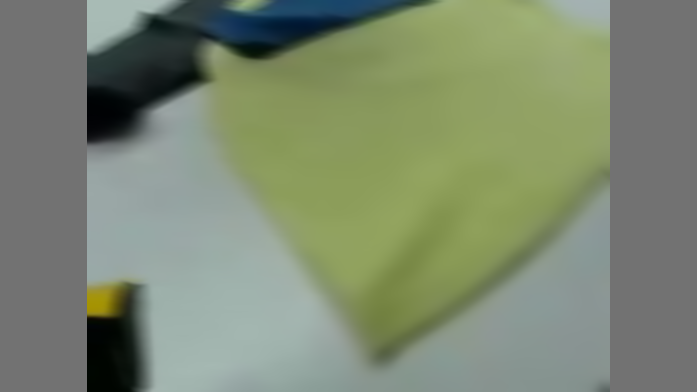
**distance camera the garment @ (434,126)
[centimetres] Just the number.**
25.5

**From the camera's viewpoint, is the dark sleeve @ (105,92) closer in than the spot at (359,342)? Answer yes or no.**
no

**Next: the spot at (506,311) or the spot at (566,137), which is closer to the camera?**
spot at (506,311)

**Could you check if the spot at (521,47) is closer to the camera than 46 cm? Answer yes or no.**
yes

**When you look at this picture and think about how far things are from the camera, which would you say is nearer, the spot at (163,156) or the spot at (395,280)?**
spot at (395,280)

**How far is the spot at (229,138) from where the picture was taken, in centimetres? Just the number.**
25.3

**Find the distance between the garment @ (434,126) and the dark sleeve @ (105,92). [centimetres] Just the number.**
22.6

